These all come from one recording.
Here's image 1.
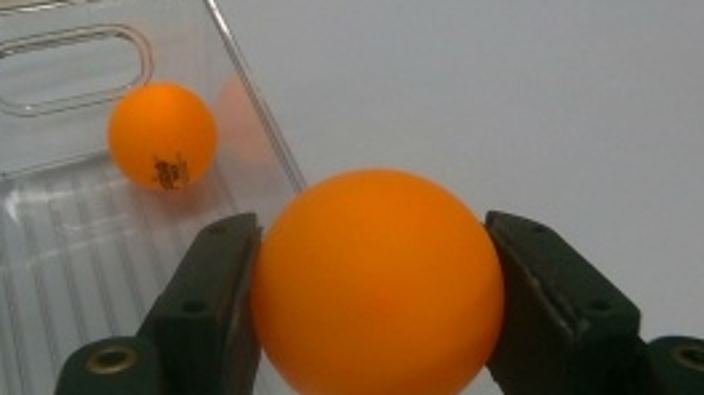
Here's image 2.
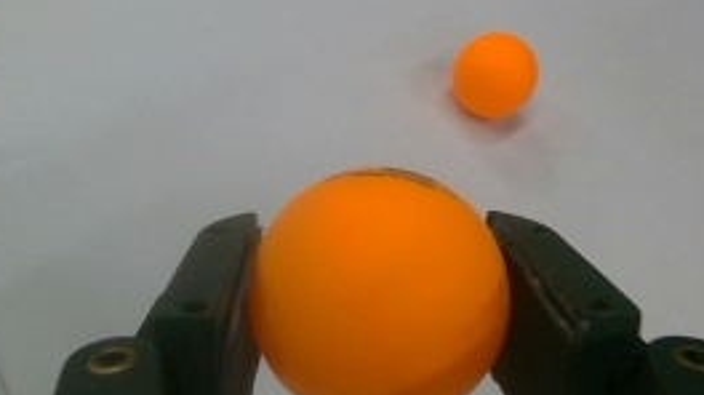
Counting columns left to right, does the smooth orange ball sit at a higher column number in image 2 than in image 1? Yes
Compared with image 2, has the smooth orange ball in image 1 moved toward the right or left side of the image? Left
